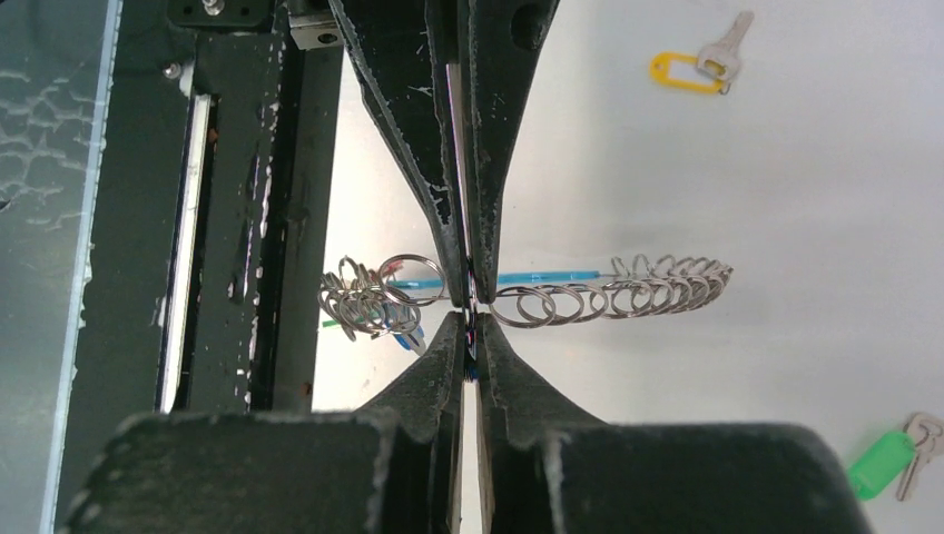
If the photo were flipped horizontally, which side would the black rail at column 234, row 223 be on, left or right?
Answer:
right
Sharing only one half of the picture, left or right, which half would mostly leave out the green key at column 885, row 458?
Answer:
left
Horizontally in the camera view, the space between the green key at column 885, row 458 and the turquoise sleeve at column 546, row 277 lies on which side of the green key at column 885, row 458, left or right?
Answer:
left
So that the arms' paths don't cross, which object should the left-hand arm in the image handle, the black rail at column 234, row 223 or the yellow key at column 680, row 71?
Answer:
the black rail
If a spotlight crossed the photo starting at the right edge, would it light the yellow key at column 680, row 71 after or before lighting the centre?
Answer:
before
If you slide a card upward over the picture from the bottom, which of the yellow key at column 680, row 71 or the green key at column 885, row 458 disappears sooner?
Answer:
the green key
